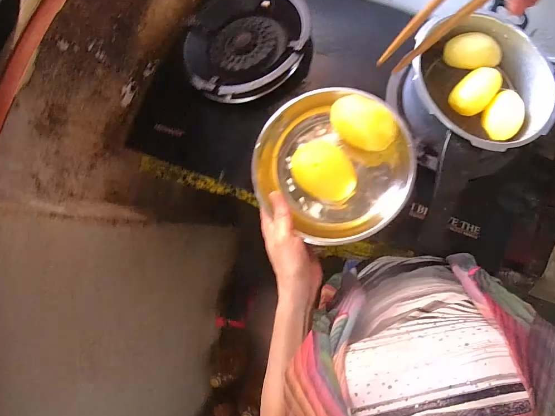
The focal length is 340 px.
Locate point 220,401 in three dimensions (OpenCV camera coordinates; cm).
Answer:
(-26.4, 69.3, 112.4)

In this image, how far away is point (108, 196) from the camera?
2.334 ft

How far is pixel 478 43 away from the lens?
0.402 meters

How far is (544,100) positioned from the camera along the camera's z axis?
36.6 cm

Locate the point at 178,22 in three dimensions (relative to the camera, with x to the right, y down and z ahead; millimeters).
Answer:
(-251, -398, 661)

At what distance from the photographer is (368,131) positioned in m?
0.381

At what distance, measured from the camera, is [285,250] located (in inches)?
14.44

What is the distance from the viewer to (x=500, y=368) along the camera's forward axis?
172mm

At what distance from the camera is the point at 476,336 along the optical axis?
8.02 inches

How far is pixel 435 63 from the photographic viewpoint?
46.6 centimetres

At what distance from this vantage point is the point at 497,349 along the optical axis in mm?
183

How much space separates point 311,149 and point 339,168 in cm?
3.8

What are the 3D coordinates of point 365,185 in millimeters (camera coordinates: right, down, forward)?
(111, -30, 425)

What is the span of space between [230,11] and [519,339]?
74.0 cm
